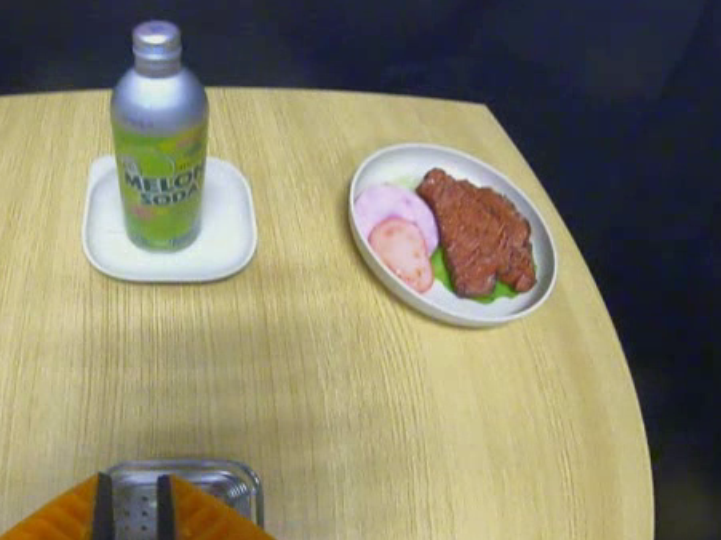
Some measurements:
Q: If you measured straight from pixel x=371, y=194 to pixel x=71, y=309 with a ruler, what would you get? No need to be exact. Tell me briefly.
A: The segment joining pixel x=371, y=194 and pixel x=71, y=309 has a length of 27 cm.
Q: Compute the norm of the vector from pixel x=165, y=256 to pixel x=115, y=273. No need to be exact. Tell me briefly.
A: The estimated distance from pixel x=115, y=273 to pixel x=165, y=256 is 4 cm.
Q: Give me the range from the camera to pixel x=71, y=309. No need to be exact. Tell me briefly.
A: The distance from the camera to pixel x=71, y=309 is 33 cm.
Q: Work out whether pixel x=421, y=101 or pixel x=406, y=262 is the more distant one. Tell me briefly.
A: Checking pixel x=421, y=101 against pixel x=406, y=262, the farther from the camera turns out to be pixel x=421, y=101.
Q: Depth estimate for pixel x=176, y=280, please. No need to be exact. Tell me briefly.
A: Relative to the camera, pixel x=176, y=280 sits at a depth of 36 cm.
